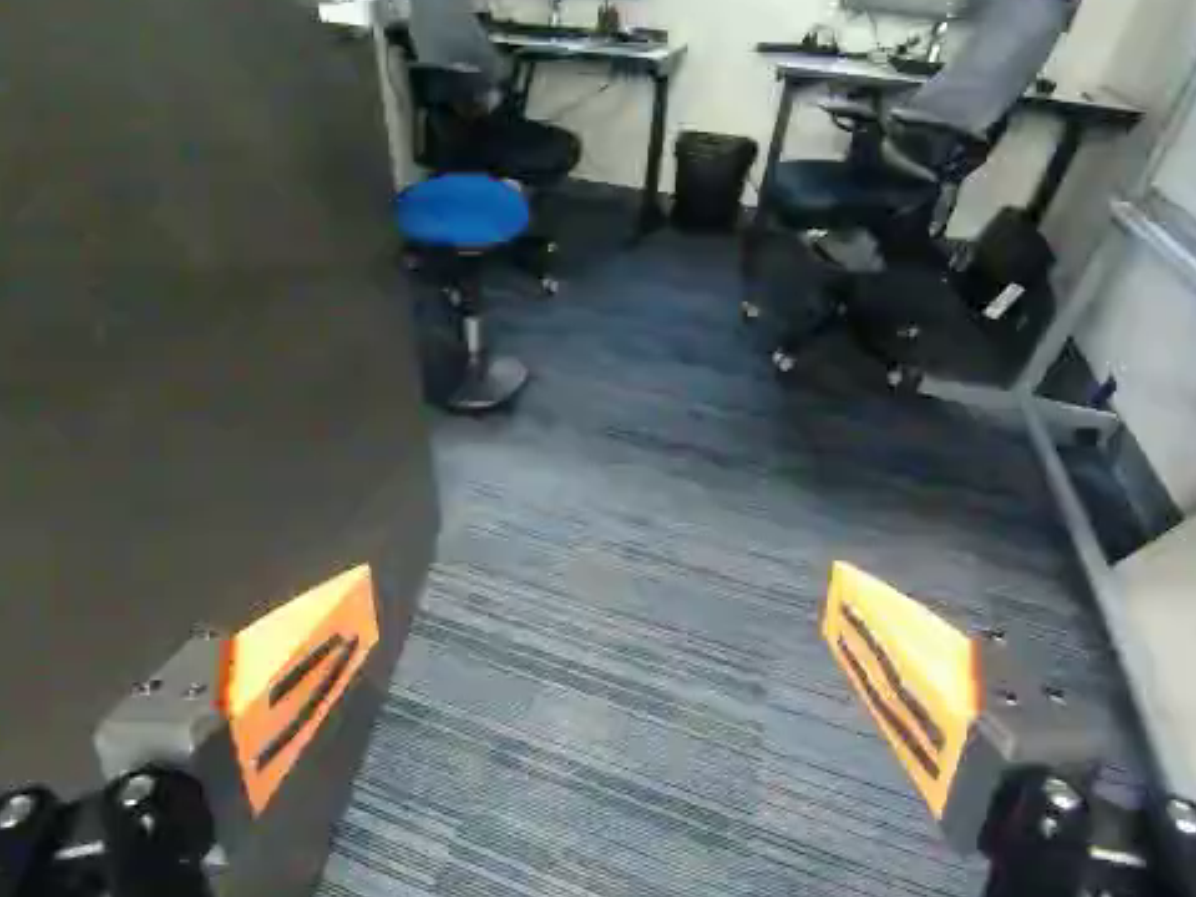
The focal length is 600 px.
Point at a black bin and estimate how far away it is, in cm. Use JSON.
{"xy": [716, 183], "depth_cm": 275.8}
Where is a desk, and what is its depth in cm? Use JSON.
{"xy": [594, 53], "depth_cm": 224.8}
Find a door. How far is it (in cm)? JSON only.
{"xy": [48, 325], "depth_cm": 34.4}
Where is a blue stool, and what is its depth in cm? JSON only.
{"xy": [467, 213], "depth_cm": 138.5}
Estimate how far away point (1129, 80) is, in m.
2.066
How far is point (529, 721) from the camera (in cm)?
104.1
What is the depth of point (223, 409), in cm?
52.4
